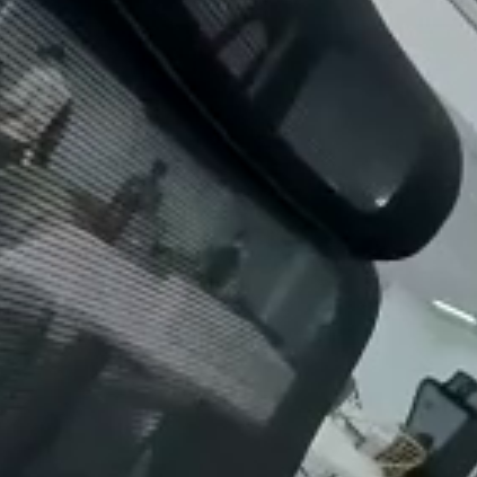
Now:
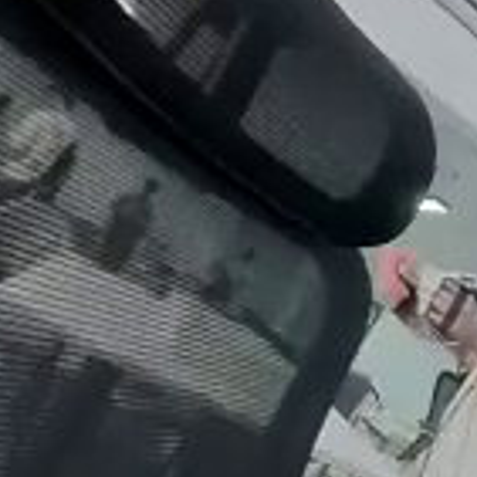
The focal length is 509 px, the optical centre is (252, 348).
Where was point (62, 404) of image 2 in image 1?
[49, 376]
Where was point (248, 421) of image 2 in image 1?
[244, 415]
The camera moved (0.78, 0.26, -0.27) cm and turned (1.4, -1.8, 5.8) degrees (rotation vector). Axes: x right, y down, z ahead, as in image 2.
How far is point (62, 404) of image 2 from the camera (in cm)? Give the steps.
Same point in image 1: (49, 376)
Lens distortion: too large to triangulate
Depth by eye: about 27.7 cm
